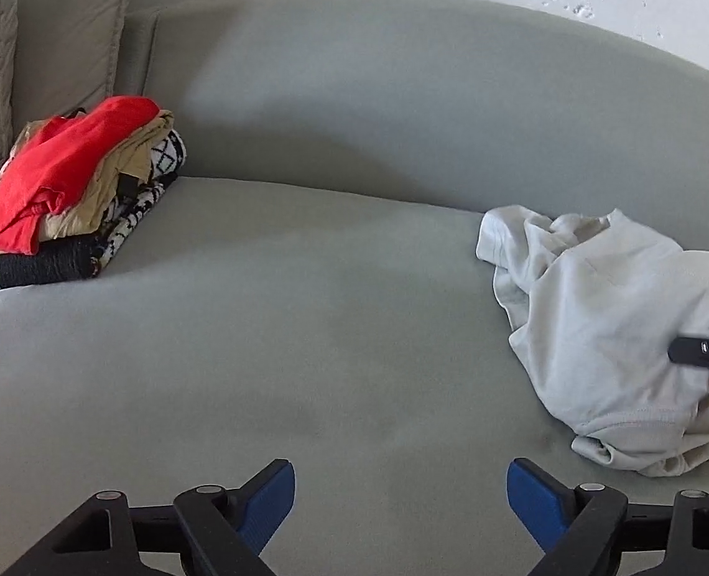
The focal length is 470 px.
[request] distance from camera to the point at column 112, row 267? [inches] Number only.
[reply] 15.9
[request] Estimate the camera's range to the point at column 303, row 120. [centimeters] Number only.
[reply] 54.8
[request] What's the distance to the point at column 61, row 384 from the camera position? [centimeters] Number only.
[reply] 28.6
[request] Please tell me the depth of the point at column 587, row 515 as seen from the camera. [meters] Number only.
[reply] 0.074
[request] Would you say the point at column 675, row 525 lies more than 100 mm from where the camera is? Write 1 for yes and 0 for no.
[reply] 0
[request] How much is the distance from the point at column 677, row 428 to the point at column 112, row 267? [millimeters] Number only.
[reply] 486
